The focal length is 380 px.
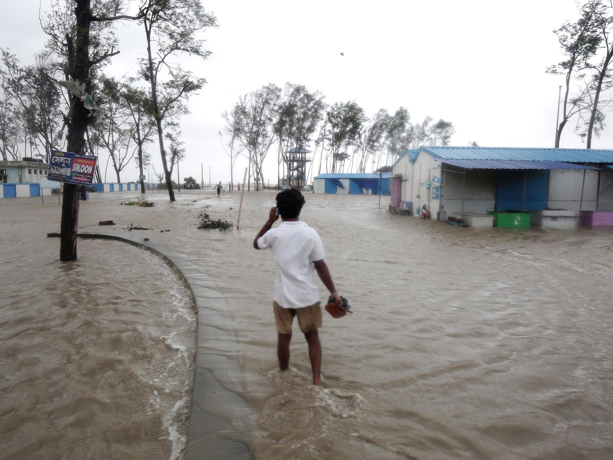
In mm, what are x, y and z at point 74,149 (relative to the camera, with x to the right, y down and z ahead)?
(-4040, -1395, 6652)

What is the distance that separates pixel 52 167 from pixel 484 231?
44.0 feet

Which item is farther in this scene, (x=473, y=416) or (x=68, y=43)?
(x=68, y=43)

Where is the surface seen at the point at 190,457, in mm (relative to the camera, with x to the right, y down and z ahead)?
(-646, 1270, 2142)

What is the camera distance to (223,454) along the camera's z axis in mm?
2188

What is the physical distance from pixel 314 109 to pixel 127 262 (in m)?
52.8

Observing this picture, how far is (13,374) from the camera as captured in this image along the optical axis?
10.2ft

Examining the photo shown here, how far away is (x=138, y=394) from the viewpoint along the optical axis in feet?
9.53

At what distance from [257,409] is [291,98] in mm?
56302

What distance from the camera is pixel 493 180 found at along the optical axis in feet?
58.7

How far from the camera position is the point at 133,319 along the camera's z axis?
4.40 m

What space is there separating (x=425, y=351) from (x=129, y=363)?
109 inches

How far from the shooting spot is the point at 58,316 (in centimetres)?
436

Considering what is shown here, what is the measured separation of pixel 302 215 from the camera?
19.9 meters

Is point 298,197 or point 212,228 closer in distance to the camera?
point 298,197

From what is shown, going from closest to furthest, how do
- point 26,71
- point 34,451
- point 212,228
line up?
1. point 34,451
2. point 212,228
3. point 26,71

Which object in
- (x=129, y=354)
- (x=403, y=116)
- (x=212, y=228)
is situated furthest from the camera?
(x=403, y=116)

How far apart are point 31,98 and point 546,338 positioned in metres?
49.3

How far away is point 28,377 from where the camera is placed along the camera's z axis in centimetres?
307

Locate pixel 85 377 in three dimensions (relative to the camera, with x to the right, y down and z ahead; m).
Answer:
(-1.80, 1.20, 3.11)

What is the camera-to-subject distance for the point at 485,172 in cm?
1782

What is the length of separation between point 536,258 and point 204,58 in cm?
2236

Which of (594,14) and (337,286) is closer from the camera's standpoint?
(337,286)
